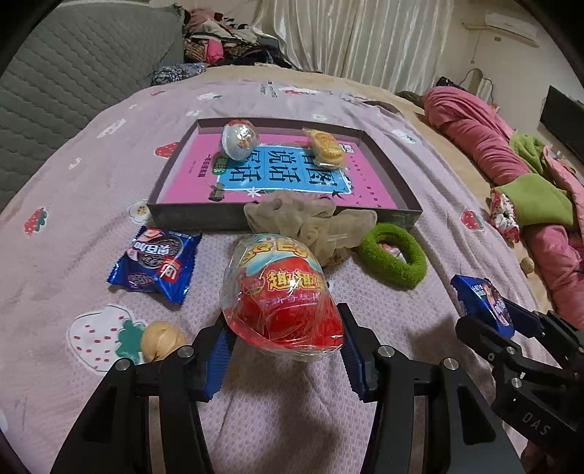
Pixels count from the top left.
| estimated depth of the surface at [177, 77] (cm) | 76.6 |
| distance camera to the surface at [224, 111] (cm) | 39.7 |
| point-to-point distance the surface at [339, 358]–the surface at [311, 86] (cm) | 94.2 |
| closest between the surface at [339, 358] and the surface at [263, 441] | surface at [263, 441] |
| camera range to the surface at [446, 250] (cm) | 23.4 |
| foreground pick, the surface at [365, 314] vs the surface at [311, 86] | surface at [365, 314] |
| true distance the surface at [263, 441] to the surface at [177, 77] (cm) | 129.2 |
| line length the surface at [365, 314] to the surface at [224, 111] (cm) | 45.8 |
